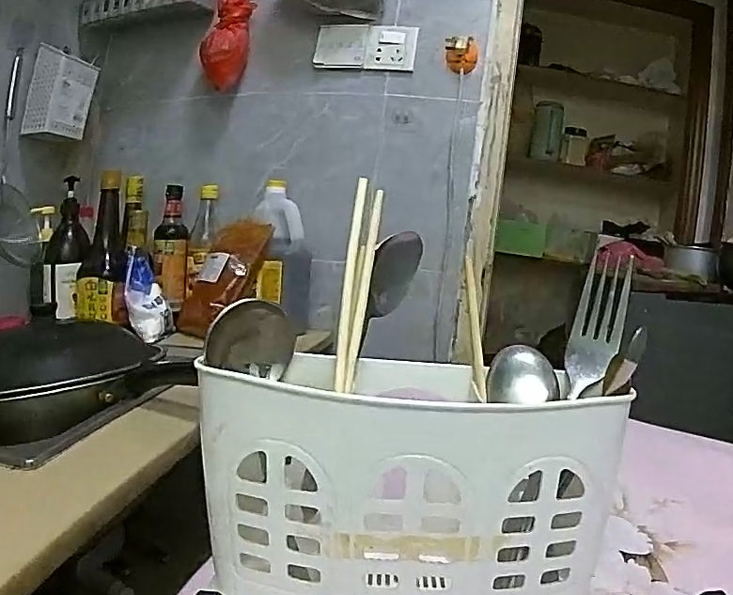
Between the surface at (287, 472) and the surface at (39, 398), the one closer to the camera is the surface at (287, 472).
The camera depth at the surface at (35, 458) is 39.6 cm.
The segment joining the surface at (35, 458) and the surface at (39, 398) has a length of 12.6 cm.
The 3D distance between the surface at (560, 547) and the surface at (583, 44) comes to 235.7 cm.
Ranking the surface at (304, 223) and the surface at (560, 547) by depth, the farther comes out as the surface at (304, 223).
Seen from the camera, the surface at (583, 44) lies at a depth of 210.8 cm.
The photo places the surface at (605, 22) at a depth of 207.9 cm.
